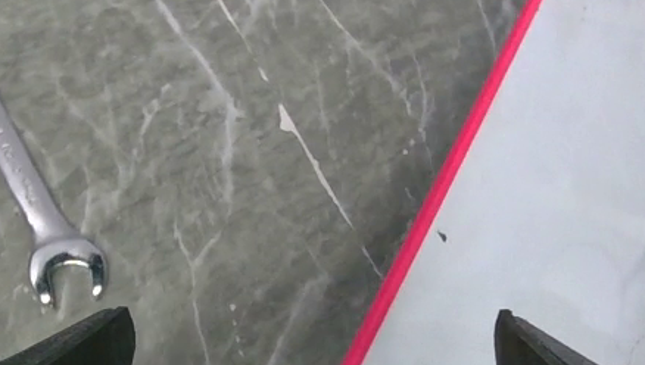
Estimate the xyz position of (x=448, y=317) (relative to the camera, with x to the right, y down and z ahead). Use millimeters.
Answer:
(55, 59, 271)

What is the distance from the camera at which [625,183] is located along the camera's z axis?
0.40 meters

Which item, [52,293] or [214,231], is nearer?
[52,293]

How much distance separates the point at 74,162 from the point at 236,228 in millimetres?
108

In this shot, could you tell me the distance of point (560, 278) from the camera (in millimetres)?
343

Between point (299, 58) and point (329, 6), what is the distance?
5.3 cm

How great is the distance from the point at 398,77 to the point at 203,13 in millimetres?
150

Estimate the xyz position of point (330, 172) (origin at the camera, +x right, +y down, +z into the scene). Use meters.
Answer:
(0.006, -0.006, 0.454)

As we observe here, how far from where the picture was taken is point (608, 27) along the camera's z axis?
37.3 cm

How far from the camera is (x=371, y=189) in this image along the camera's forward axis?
46.0 cm

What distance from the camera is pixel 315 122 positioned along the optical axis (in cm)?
46.3

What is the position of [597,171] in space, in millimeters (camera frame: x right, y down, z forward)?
(160, -6, 369)

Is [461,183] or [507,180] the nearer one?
[461,183]

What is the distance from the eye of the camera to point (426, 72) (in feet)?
1.67

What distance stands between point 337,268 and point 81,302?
165 mm

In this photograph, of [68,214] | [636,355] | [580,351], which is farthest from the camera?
[636,355]

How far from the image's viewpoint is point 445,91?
0.51 metres

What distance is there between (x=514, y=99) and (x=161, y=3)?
266mm

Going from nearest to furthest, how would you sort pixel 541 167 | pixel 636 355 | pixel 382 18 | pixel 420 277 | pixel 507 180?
pixel 420 277
pixel 507 180
pixel 541 167
pixel 636 355
pixel 382 18

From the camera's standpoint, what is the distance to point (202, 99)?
44.2 centimetres

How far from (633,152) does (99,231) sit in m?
0.34

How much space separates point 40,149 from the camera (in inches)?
15.72

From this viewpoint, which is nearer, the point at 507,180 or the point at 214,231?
the point at 507,180
